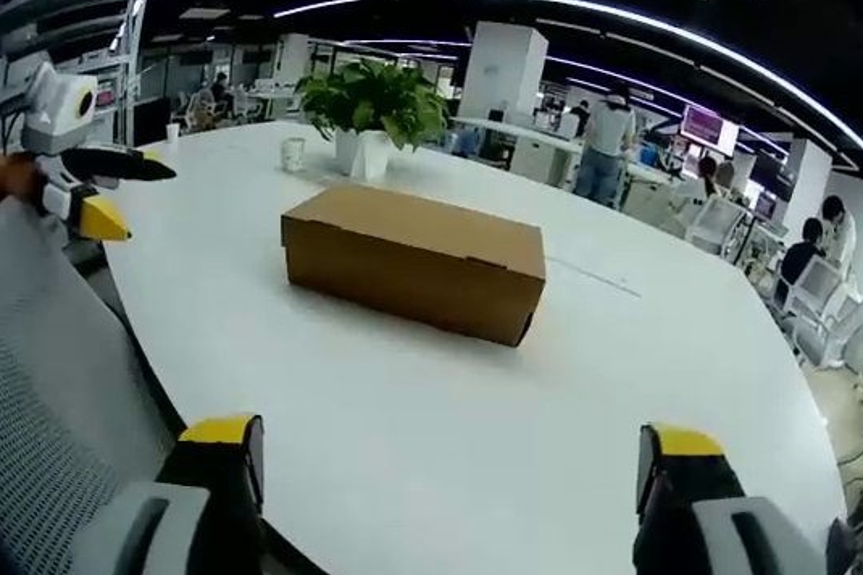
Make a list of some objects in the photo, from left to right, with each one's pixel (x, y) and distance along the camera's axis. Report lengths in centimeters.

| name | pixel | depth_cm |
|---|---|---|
| white office chair | [241, 104] | 455.5 |
| white mug | [292, 149] | 78.0 |
| green potted plant | [368, 107] | 66.4 |
| brown cardboard box | [452, 268] | 33.6 |
| white office chair | [568, 128] | 489.6 |
| computer monitor | [707, 128] | 237.2 |
| white office chair | [712, 228] | 211.4 |

